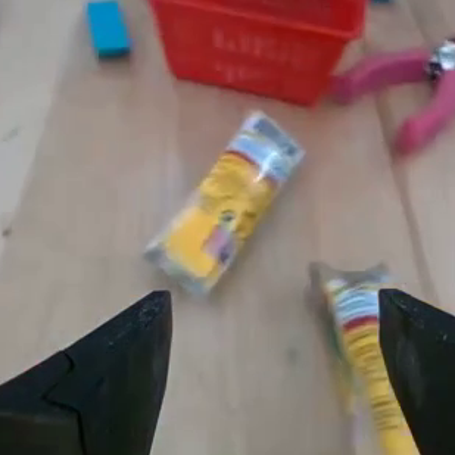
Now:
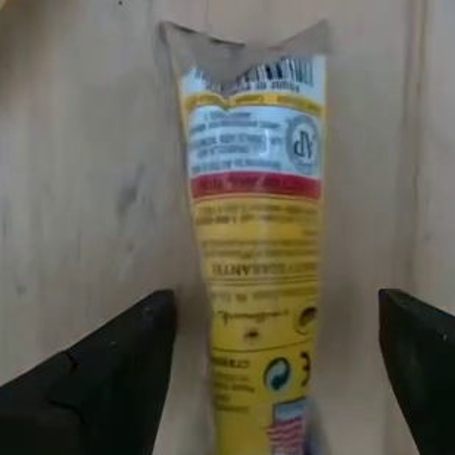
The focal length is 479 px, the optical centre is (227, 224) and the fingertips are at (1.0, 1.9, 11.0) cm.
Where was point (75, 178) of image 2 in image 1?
[261, 346]
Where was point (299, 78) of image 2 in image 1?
[380, 281]
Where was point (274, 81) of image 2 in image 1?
[371, 281]
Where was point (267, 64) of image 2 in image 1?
[366, 274]
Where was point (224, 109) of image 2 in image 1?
[354, 291]
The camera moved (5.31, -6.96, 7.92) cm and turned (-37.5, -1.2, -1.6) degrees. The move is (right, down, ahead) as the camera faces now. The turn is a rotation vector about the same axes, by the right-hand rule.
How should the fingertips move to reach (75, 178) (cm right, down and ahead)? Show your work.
Match in image 1: (261, 346)
Lens distortion: small
Corrected for the turn = (261, 346) rotated by (37.5, 1.2, 1.6) degrees = (275, 20)
Parallax in x = 275 - 75 = 200 px
Pixels from centre = 275 - 227 = 48 px
Depth = (focal length × move right - pixels from centre × move ahead) / parallax = (479 × 5.31 - 48 × 7.92) / 200 = (2543.49 - 380.16) / 200 = 2163.33 / 200 = 10.8 cm
Right of the camera = (x - centre x) × depth / focal length = (75 - 227) × 10.8 / 479 = -3.4 cm
Down from the camera = (y - centre y) × depth / focal length = (178 - 224) × 10.8 / 479 = -1.0 cm
Offset = (right, down, depth) - fingertips = (-3.4, -1.0, 10.8) - (1.0, 1.9, 11.0) = (-4.4, -2.9, -0.2) cm
Would the fingertips close on that exact spot? no
